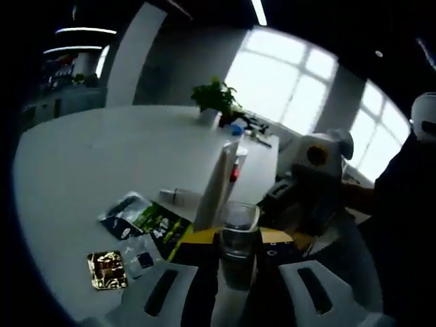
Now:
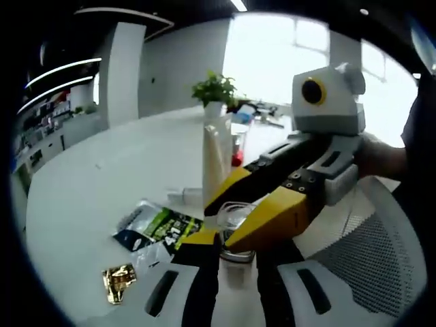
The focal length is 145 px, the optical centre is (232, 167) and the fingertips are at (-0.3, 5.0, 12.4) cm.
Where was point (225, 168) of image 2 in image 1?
[226, 184]
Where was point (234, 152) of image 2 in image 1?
[233, 170]
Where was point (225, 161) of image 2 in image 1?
[227, 177]
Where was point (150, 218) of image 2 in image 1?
[140, 210]
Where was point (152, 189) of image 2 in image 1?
[144, 182]
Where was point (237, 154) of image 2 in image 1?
[235, 171]
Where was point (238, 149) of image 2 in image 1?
[236, 168]
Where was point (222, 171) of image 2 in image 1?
[224, 186]
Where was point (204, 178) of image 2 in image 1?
[207, 189]
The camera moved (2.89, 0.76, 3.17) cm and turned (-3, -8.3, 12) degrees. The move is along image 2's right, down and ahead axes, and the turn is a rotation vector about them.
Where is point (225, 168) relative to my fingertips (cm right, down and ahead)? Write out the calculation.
In image 1: (226, 184)
Lens distortion: small
With the camera's turn undone = (226, 184) rotated by (3, 8.3, -12) degrees = (250, 175)
Disparity in x = 250 - 225 = 25 px
Pixels from centre = 250 - 232 = 18 px
Depth = (focal length × move right - pixels from centre × move ahead) / disparity = (145 × 2.89 - 18 × 3.17) / 25 = (419.05 - 57.06) / 25 = 361.99 / 25 = 14.5 cm
Right of the camera = (x - centre x) × depth / focal length = (225 - 232) × 14.5 / 145 = -0.7 cm
Down from the camera = (y - centre y) × depth / focal length = (168 - 167) × 14.5 / 145 = 0.1 cm
From the fingertips = (right, down, depth) - fingertips = (-0.7, 0.1, 14.5) - (-0.3, 5.0, 12.4) = (-0.4, -4.9, 2.1) cm
If I closed now, would that point be between the fingertips? no
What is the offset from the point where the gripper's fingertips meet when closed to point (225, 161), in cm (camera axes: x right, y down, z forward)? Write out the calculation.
In image 1: (227, 177)
Lens distortion: small
With the camera's turn undone = (227, 177) rotated by (3, 8.3, -12) degrees = (249, 168)
Disparity in x = 249 - 225 = 24 px
Pixels from centre = 249 - 232 = 17 px
Depth = (focal length × move right - pixels from centre × move ahead) / disparity = (145 × 2.89 - 17 × 3.17) / 24 = (419.05 - 53.89) / 24 = 365.16 / 24 = 15.2 cm
Right of the camera = (x - centre x) × depth / focal length = (225 - 232) × 15.2 / 145 = -0.7 cm
Down from the camera = (y - centre y) × depth / focal length = (161 - 167) × 15.2 / 145 = -0.6 cm
From the fingertips = (right, down, depth) - fingertips = (-0.7, -0.6, 15.2) - (-0.3, 5.0, 12.4) = (-0.4, -5.6, 2.8) cm
If I closed now, would that point be between the fingertips? no
